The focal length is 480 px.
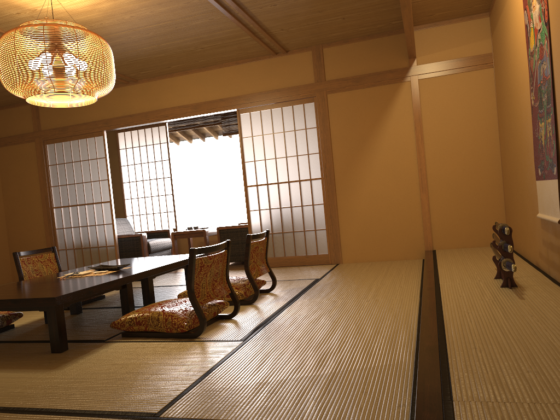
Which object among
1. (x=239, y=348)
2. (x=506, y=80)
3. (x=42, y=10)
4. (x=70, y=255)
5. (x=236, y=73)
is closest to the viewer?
(x=239, y=348)

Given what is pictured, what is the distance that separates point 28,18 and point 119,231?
3.71m

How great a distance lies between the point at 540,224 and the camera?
3.48m

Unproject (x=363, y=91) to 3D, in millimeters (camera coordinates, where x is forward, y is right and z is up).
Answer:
(5385, 926, 1429)

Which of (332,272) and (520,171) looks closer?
(520,171)

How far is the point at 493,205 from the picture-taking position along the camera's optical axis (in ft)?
16.6

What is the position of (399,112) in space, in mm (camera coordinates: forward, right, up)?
(5284, 1302, 1169)

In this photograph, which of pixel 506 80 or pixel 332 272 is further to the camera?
pixel 332 272

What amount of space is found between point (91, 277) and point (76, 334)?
1.36 feet

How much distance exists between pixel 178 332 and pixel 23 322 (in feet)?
5.84

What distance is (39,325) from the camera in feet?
12.3

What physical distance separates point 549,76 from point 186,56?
383 cm

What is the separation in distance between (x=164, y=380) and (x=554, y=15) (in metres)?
2.80

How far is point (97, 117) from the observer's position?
6419mm

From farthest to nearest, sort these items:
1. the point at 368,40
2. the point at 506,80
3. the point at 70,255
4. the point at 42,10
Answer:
the point at 70,255 → the point at 368,40 → the point at 506,80 → the point at 42,10

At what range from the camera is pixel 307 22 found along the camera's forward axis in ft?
15.6

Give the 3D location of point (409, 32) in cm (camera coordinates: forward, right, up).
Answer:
(434, 116, 168)

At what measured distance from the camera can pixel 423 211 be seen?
5265 mm

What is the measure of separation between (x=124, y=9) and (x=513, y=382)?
3.94 metres

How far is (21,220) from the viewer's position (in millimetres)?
6891

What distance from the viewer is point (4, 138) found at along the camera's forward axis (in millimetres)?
6867

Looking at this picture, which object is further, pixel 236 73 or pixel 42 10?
pixel 236 73

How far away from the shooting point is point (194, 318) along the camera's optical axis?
3020 millimetres
